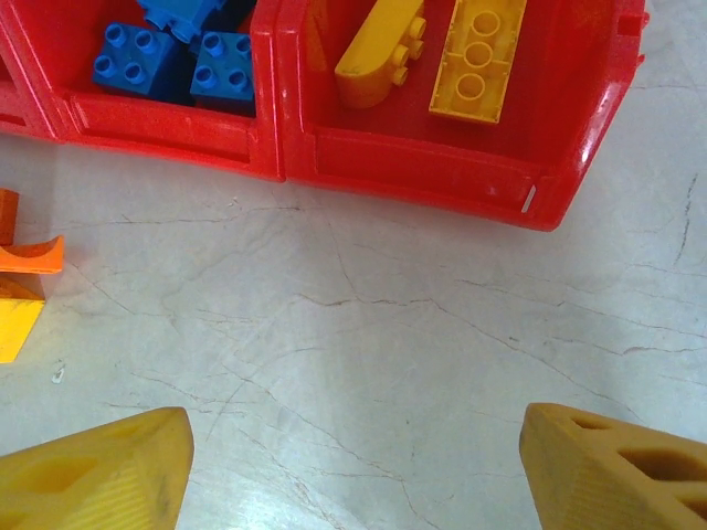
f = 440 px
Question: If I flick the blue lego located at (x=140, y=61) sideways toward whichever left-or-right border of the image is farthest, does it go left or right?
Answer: right

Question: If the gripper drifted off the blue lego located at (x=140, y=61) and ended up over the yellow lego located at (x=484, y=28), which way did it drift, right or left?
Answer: right

